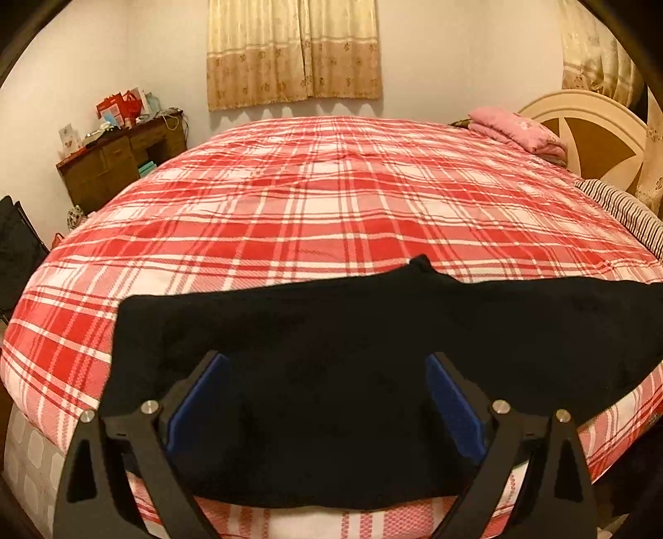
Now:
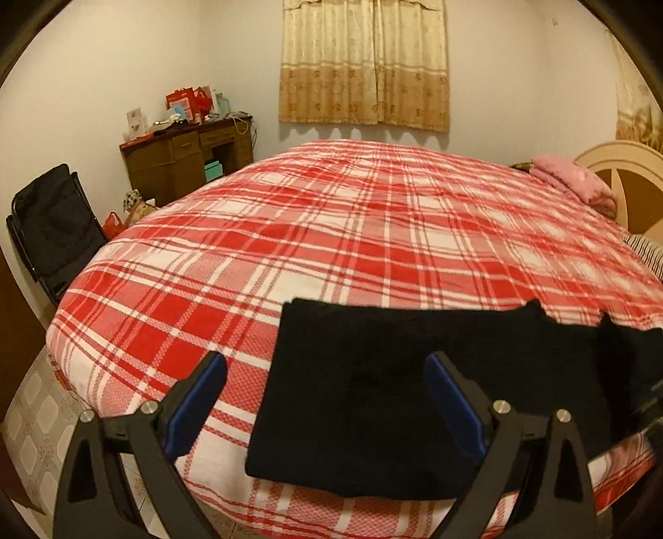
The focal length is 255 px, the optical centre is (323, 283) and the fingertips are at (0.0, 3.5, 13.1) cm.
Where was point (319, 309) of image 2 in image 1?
[145, 302]
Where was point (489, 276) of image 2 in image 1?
[368, 236]
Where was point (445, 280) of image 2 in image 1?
[307, 248]
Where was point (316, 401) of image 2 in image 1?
[137, 389]
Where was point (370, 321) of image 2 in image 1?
[182, 307]
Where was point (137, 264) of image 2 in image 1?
[45, 287]
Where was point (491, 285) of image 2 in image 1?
[368, 246]
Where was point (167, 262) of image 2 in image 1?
[63, 280]
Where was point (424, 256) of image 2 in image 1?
[292, 226]
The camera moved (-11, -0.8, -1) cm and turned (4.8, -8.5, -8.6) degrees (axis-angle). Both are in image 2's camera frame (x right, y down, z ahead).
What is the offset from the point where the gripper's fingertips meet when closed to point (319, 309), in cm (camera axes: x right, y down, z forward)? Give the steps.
Same point in image 1: (145, 302)
Lens distortion: too large to triangulate
Depth by eye ≈ 18.9 cm
Right of the camera = (x - centre x) * depth / focal length = (319 - 323) * 18.9 / 255 = -0.3 cm
Down from the camera = (y - centre y) * depth / focal length = (309 - 283) * 18.9 / 255 = 1.9 cm
From the fingertips = (right, down, depth) - fingertips = (-0.3, 1.9, 18.9) - (0.0, 3.5, 13.1) = (-0.3, -1.6, 5.8) cm
Between the fingers? no
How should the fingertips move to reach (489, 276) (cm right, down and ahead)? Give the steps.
Same point in image 1: (368, 236)
Lens distortion: too large to triangulate
Depth by eye ≈ 26.0 cm
Right of the camera ≈ 20.1 cm
Down from the camera ≈ -0.8 cm
From the fingertips = (right, down, depth) - fingertips = (20.1, -0.8, 26.0) - (0.0, 3.5, 13.1) = (20.1, -4.3, 12.9) cm
Between the fingers? no
